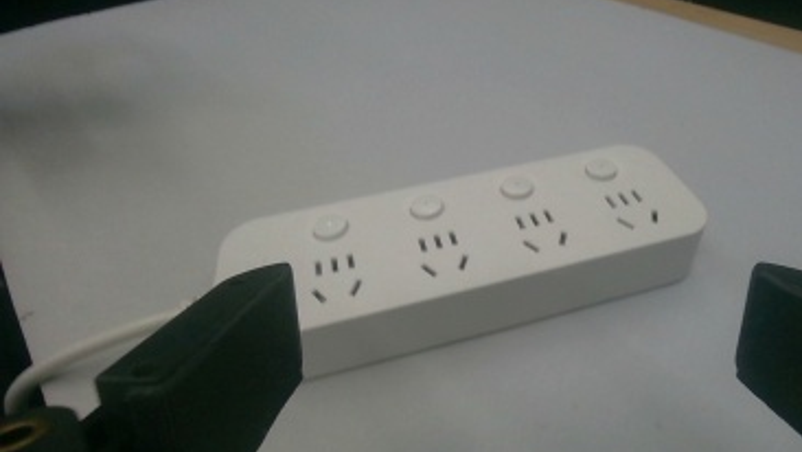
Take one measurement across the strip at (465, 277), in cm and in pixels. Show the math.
Real size ≈ 7.2 cm
Edge pixels: (445, 181), (477, 334)
Apparent size = √((477 − 445)² + (334 − 181)²) = 156 px
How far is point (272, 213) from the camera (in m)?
0.26
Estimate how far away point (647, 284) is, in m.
0.21
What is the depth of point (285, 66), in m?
0.39
